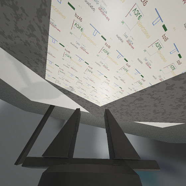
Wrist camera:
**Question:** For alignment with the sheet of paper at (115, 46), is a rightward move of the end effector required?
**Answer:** Yes

